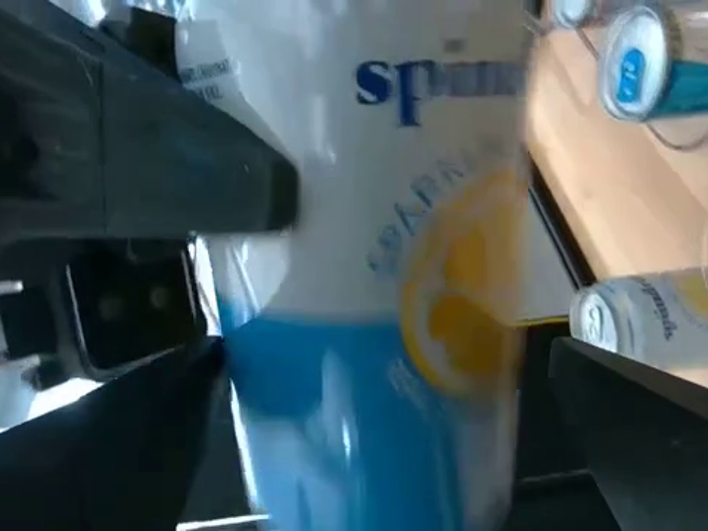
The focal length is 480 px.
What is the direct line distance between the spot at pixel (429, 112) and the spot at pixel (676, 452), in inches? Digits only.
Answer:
2.4
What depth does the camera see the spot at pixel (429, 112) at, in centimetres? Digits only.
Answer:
6.4
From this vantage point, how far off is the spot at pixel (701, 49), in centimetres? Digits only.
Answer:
20.1
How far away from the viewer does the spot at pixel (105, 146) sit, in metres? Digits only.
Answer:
0.074
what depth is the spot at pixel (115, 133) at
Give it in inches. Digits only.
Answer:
2.9
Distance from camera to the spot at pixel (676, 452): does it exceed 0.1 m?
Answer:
nope
